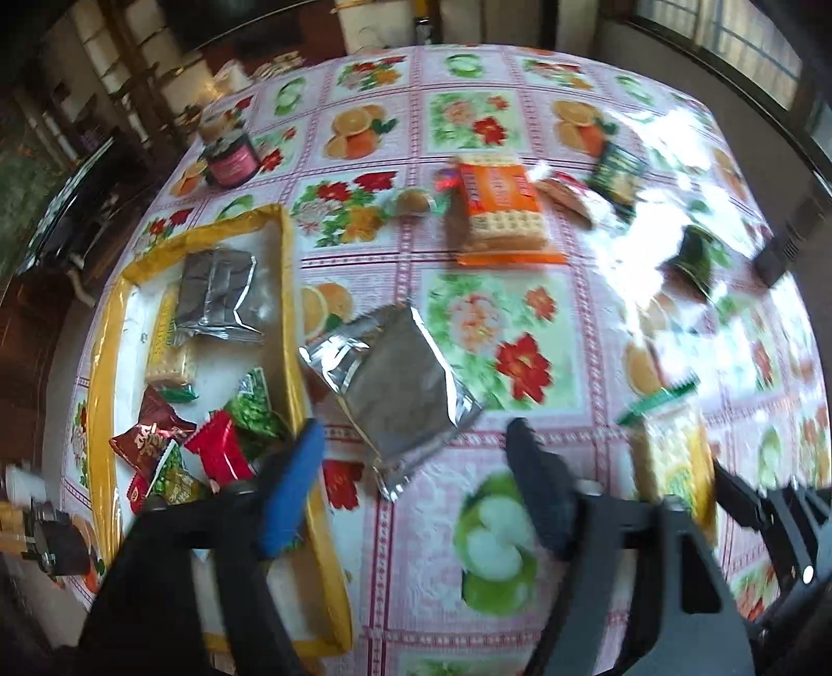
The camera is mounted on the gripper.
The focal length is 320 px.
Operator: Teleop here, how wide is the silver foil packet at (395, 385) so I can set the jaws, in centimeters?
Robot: 5.9 cm
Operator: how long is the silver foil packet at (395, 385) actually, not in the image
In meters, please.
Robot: 0.086 m
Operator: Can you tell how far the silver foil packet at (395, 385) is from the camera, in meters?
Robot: 0.160 m
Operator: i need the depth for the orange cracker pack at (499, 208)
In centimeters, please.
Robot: 19.9 cm
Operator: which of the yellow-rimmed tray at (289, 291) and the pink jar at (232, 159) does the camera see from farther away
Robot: The pink jar
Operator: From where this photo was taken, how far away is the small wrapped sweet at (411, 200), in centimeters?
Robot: 21.5 cm
